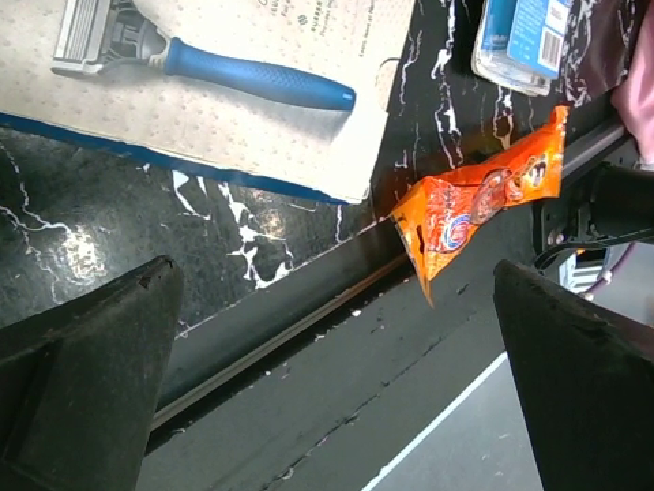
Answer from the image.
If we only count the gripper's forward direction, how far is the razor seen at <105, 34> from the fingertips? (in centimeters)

roughly 6.0 centimeters

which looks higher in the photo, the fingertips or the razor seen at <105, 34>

the razor seen at <105, 34>

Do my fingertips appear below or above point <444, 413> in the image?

above

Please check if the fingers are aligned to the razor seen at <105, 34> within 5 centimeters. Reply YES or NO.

NO

